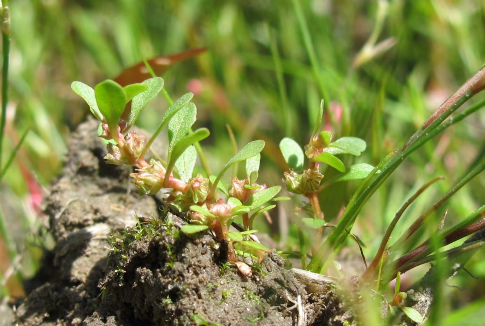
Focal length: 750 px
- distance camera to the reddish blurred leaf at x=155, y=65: 11 cm
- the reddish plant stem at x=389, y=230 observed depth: 8 cm
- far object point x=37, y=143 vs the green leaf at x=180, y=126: Point x=37, y=143
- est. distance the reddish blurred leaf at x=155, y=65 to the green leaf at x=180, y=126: 3 cm
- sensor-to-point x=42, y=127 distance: 14 cm
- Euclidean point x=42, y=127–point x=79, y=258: 6 cm
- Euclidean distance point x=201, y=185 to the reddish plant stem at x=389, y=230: 2 cm
